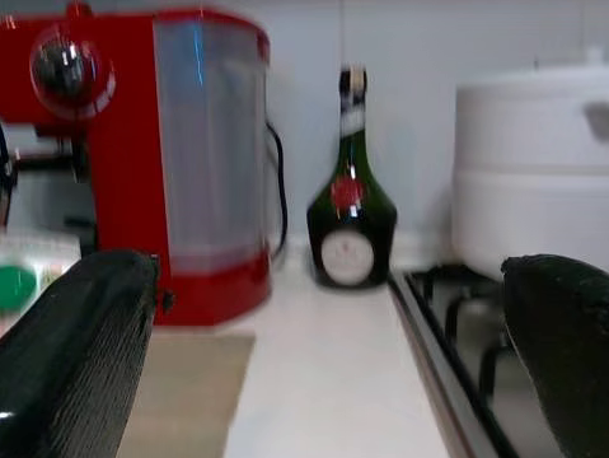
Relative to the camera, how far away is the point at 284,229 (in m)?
0.633

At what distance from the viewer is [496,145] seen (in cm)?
43.7

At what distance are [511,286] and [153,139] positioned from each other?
1.285ft

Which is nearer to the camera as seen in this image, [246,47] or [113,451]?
[113,451]

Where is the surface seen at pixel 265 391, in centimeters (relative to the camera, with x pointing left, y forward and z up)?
(2.7, 35.6, -11.1)

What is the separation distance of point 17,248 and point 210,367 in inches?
6.51

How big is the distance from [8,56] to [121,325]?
45.3 cm

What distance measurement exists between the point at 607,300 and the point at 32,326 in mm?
78

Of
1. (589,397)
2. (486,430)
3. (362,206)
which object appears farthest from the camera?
(362,206)

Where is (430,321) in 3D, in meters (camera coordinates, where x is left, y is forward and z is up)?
(-0.111, 0.458, -0.081)

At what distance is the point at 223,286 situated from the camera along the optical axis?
0.478 m

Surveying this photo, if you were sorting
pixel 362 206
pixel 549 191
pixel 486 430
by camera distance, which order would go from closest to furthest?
pixel 486 430 < pixel 549 191 < pixel 362 206

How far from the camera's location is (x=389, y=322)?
0.490m

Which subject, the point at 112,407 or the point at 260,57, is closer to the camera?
the point at 112,407

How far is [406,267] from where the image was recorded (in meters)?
0.634

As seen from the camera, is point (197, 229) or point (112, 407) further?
point (197, 229)

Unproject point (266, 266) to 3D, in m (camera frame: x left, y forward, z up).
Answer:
(0.041, 0.546, -0.040)

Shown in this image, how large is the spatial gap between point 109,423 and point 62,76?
420mm

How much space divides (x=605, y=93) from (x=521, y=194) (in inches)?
3.71

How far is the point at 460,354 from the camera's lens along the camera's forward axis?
1.271ft

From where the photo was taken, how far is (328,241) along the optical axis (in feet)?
1.851

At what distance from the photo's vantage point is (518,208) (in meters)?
0.425

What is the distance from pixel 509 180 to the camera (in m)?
0.428
